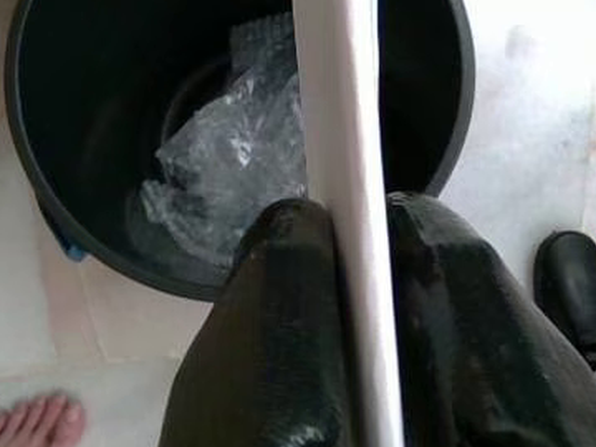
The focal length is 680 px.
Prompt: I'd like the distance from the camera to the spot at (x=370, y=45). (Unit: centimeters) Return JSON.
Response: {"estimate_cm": 7}

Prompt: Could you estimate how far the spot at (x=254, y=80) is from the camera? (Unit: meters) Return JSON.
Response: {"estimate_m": 0.56}

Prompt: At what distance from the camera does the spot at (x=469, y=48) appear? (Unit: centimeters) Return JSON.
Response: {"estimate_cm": 38}

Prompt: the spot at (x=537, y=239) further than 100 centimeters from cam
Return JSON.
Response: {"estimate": false}

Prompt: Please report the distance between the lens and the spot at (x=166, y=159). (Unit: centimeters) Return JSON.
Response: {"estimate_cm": 56}

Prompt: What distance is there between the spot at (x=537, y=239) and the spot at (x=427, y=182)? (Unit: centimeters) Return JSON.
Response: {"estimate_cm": 35}

